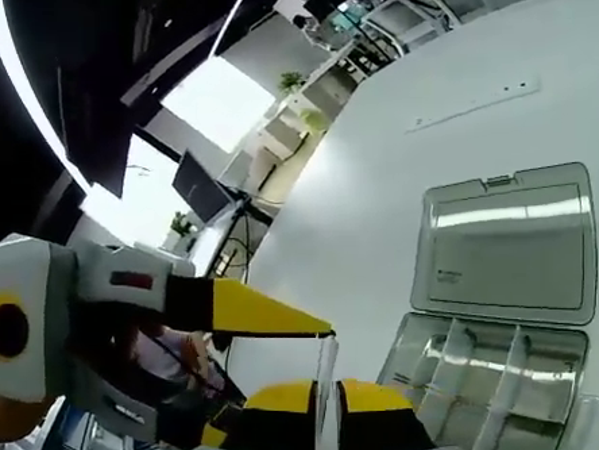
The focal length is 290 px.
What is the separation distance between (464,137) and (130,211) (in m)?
4.132

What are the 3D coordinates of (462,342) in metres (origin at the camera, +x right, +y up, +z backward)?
(0.130, -0.092, -0.186)

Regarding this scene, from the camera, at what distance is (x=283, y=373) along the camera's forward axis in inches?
15.48

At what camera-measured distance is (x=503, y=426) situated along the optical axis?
130mm

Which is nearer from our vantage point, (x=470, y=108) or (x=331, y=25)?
(x=470, y=108)

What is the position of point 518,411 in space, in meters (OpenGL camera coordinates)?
(0.163, -0.135, -0.129)

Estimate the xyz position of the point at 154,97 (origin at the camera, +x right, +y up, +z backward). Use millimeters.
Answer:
(-2199, 1960, -3607)

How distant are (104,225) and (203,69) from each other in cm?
288.2

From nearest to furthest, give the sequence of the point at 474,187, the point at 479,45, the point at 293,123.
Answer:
1. the point at 474,187
2. the point at 479,45
3. the point at 293,123

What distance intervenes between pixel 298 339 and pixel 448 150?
1.245ft

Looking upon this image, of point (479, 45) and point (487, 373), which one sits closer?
point (487, 373)

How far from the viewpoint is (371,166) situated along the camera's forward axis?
22.59 inches

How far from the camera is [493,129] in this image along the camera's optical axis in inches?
13.10

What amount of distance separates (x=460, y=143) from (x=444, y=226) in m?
0.216

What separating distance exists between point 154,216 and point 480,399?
4.158m

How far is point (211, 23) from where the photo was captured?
3.612m

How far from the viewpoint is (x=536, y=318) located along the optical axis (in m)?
0.139

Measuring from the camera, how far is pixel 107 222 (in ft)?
11.096

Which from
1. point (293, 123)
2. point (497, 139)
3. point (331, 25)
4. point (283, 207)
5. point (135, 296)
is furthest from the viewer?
point (293, 123)

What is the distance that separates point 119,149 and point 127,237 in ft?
10.940

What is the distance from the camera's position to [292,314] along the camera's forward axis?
10.4 centimetres

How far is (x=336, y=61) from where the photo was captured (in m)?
3.135

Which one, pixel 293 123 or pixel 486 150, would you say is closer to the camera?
pixel 486 150
